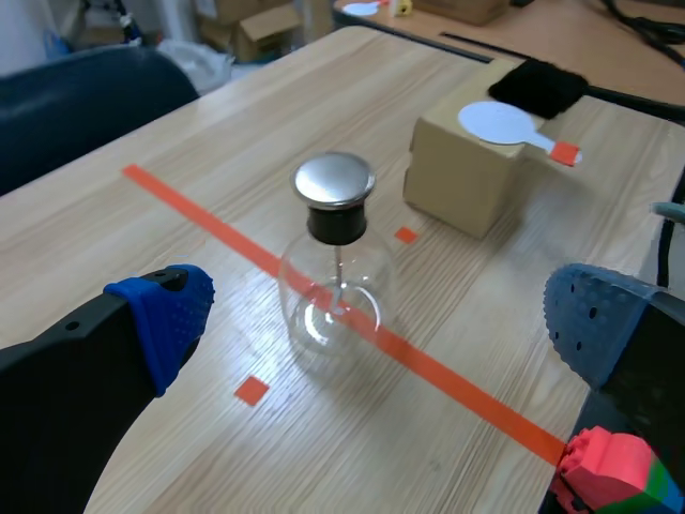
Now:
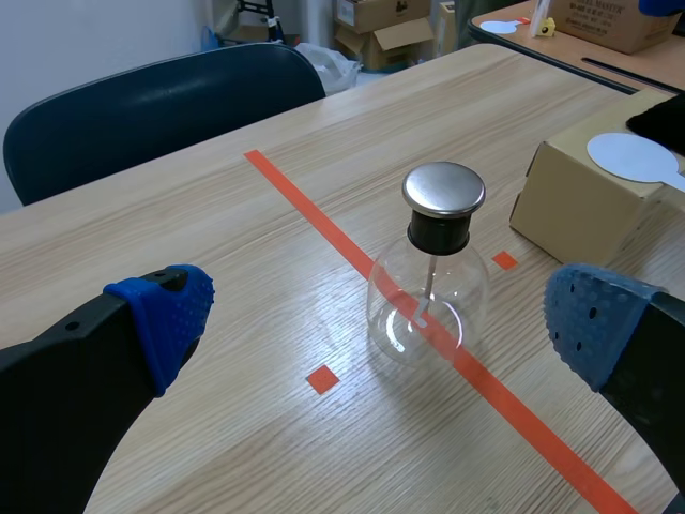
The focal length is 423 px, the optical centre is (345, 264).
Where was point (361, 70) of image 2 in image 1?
[234, 62]
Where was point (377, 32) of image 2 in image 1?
[243, 22]
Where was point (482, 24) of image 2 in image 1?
[345, 7]
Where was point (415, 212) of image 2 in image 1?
[311, 208]
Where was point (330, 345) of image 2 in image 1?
[253, 354]
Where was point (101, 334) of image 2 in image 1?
on the gripper
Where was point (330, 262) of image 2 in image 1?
[236, 270]
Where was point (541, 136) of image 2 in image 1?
[416, 112]
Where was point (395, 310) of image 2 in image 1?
[311, 304]
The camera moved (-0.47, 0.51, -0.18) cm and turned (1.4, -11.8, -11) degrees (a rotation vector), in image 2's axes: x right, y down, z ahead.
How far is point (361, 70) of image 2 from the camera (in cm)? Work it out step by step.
Match in image 1: (234, 62)
Lens distortion: small
With the camera's turn undone = (234, 62) rotated by (-1.4, 11.8, 11) degrees = (362, 70)
Shift in x = 362 - 361 = 1 px, too small to triangulate
Depth by eye ~ 222.5 cm
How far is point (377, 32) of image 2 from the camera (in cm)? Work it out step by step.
Match in image 1: (243, 22)
Lens distortion: small
With the camera's turn undone = (243, 22) rotated by (-1.4, 11.8, 11) degrees = (377, 33)
Shift in y = 33 - 32 = 1 px, too small to triangulate
Depth by eye ~ 206.4 cm
